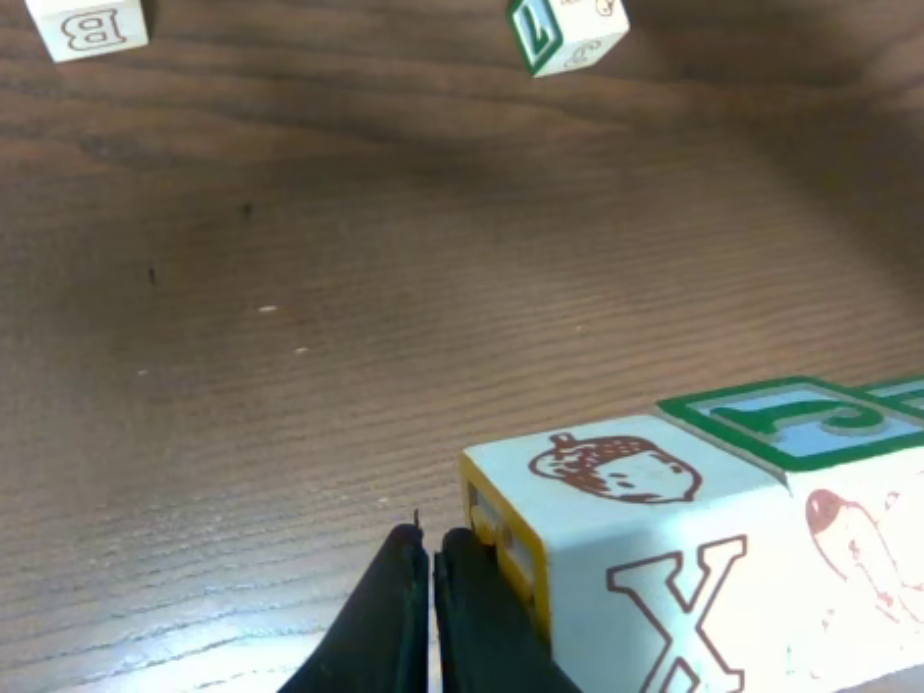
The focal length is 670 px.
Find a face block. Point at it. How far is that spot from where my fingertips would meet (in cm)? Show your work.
Where the fingertips would meet: pixel (430, 562), depth ≈ 9.5 cm
Face block: pixel (639, 522), depth ≈ 8.1 cm
Forward = object depth - fingertip depth = 8.1 - 9.5 = -1.4 cm
Right of the fingertips ≈ 2.6 cm
Down from the fingertips ≈ -1.0 cm
Distance = √(forward² + right² + down²) = √((-1.4)² + 2.6² + (-1.0)²) = 3.1 cm
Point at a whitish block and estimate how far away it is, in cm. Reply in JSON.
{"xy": [566, 13], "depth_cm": 24.0}
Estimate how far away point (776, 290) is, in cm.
28.8
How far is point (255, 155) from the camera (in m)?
0.229
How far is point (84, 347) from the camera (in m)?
0.205
